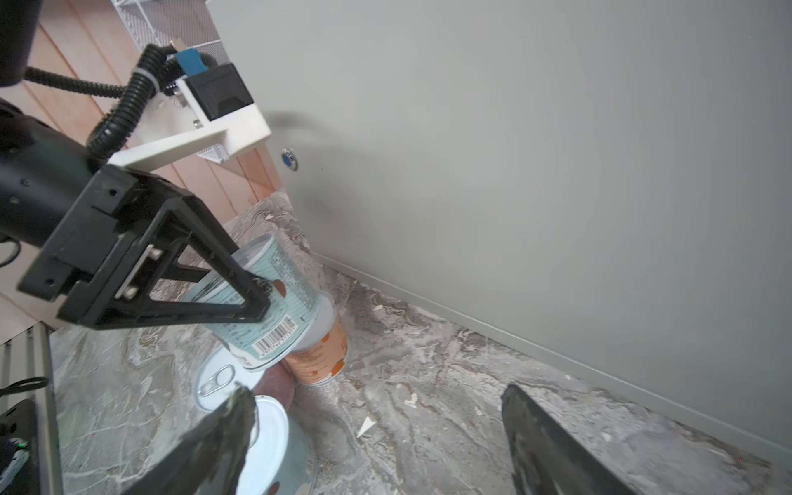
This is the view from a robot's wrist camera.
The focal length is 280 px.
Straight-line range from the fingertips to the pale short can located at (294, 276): 125 millimeters.
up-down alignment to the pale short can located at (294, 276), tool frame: Down: 24 millimeters.
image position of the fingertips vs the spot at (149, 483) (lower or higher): Higher.
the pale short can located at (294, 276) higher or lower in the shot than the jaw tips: Higher.
